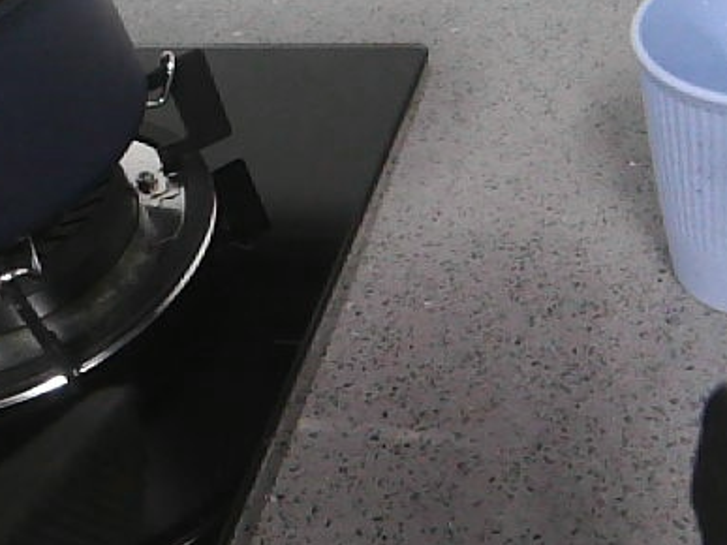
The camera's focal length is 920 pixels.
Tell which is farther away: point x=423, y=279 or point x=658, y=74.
point x=423, y=279
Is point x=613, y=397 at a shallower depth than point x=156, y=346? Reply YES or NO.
YES
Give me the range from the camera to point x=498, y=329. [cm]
35
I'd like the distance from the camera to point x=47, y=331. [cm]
36
